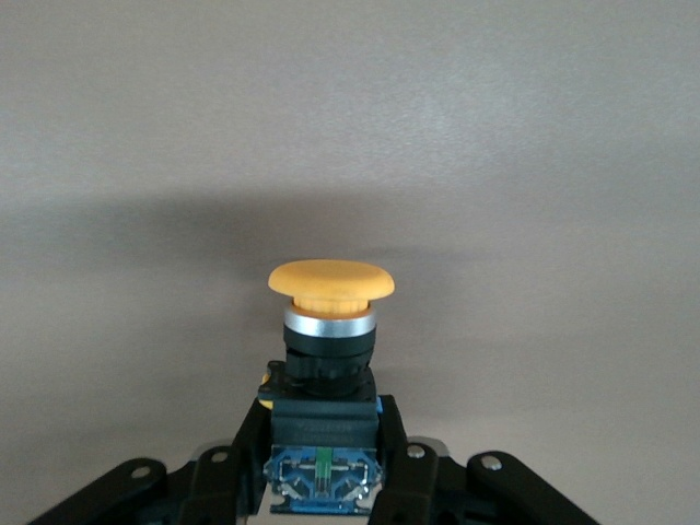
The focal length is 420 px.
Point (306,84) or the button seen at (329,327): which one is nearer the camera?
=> the button seen at (329,327)
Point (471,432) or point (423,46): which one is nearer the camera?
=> point (423,46)
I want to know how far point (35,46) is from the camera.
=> 15.1 cm
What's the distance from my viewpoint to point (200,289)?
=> 17.1 cm
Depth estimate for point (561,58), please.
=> 16.0 cm
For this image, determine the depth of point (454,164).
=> 16.6 cm
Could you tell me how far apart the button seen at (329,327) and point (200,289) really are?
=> 7.4 cm
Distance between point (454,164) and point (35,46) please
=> 15.9 cm
